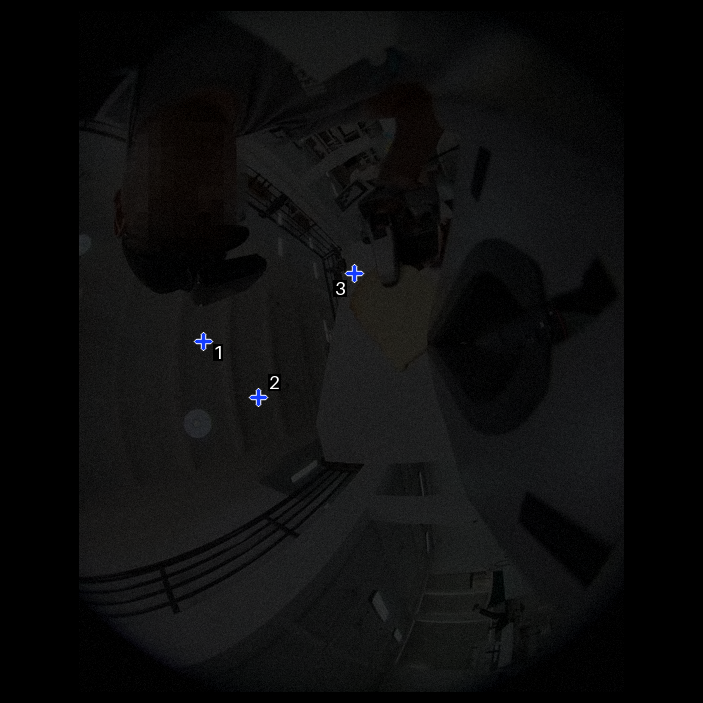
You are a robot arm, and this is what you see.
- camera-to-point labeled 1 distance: 3.6 meters
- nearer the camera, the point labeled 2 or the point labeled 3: the point labeled 3
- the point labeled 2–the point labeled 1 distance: 2.4 meters
